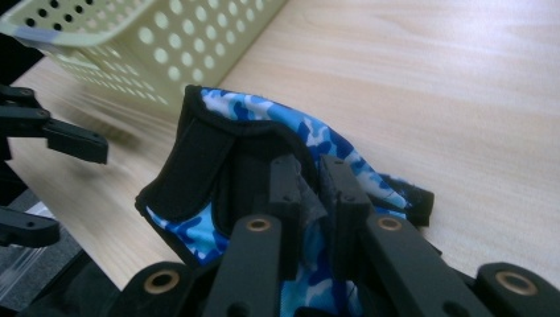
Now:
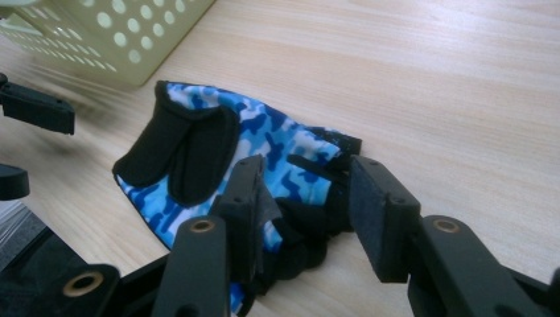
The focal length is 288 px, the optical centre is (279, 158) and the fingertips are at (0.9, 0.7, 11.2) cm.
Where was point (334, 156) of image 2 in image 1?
[405, 207]
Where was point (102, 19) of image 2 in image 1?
[159, 54]
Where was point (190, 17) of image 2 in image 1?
[239, 48]
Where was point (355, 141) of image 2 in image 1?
[427, 195]
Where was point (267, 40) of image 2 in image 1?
[320, 71]
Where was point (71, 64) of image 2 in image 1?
[121, 93]
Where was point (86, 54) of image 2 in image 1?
[139, 88]
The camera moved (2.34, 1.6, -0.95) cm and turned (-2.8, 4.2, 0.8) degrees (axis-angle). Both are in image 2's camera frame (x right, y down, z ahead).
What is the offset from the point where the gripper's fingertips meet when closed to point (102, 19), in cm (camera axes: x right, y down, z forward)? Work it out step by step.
Match in image 1: (159, 54)
Lens distortion: small
Without the rotation = (159, 54) rotated by (2.8, -4.2, -0.8) degrees = (129, 36)
Shift in x = 129 − 102 = 27 px
Pixels from centre = 129 − 279 = -150 px
Depth = (focal length × move right − pixels from centre × move ahead) / shift = (288 × 2.34 − (-150) × (-0.95)) / 27 = (673.92 − 142.5) / 27 = 531.42 / 27 = 19.7 cm
Right of the camera = (x − centre x) × depth / focal length = (102 − 279) × 19.7 / 288 = -12.1 cm
Down from the camera = (y − centre y) × depth / focal length = (19 − 158) × 19.7 / 288 = -9.5 cm
From the fingertips = (right, down, depth) − fingertips = (-12.1, -9.5, 19.7) − (0.9, 0.7, 11.2) = (-13.0, -10.2, 8.5) cm
Between the fingers? no
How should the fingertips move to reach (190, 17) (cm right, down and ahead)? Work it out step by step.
Match in image 1: (239, 48)
Lens distortion: small
Without the rotation = (239, 48) rotated by (2.8, -4.2, -0.8) degrees = (214, 31)
Shift in x = 214 − 190 = 24 px
Pixels from centre = 214 − 279 = -65 px
Depth = (focal length × move right − pixels from centre × move ahead) / shift = (288 × 2.34 − (-65) × (-0.95)) / 24 = (673.92 − 61.75) / 24 = 612.17 / 24 = 25.5 cm
Right of the camera = (x − centre x) × depth / focal length = (190 − 279) × 25.5 / 288 = -7.9 cm
Down from the camera = (y − centre y) × depth / focal length = (17 − 158) × 25.5 / 288 = -12.5 cm
From the fingertips = (right, down, depth) − fingertips = (-7.9, -12.5, 25.5) − (0.9, 0.7, 11.2) = (-8.8, -13.2, 14.3) cm
Between the fingers? no
